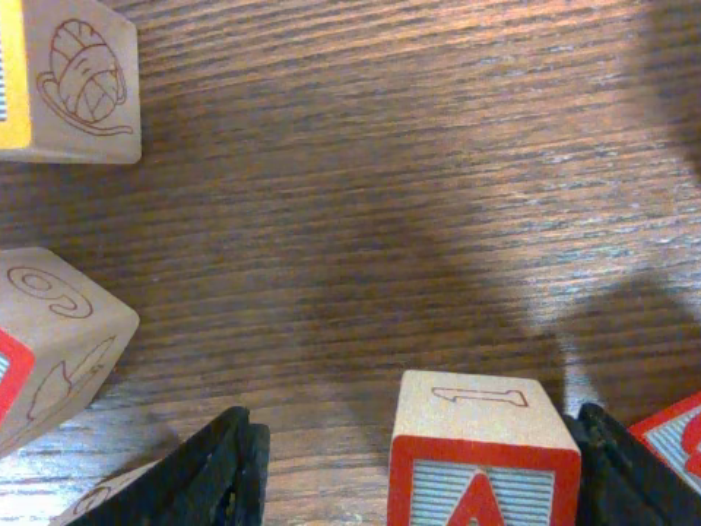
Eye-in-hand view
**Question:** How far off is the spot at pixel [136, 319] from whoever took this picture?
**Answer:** The estimated depth of the spot at pixel [136, 319] from the camera is 11.5 cm.

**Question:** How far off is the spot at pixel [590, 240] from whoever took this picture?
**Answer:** The estimated depth of the spot at pixel [590, 240] from the camera is 9.7 cm.

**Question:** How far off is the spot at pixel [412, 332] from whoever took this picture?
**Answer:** The estimated depth of the spot at pixel [412, 332] from the camera is 10.7 cm.

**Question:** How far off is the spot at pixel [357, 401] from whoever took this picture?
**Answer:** The estimated depth of the spot at pixel [357, 401] from the camera is 11.1 cm.

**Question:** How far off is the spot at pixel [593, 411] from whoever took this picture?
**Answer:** The estimated depth of the spot at pixel [593, 411] from the camera is 8.3 cm.

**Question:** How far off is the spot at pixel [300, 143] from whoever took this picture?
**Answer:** The estimated depth of the spot at pixel [300, 143] from the camera is 10.6 cm.

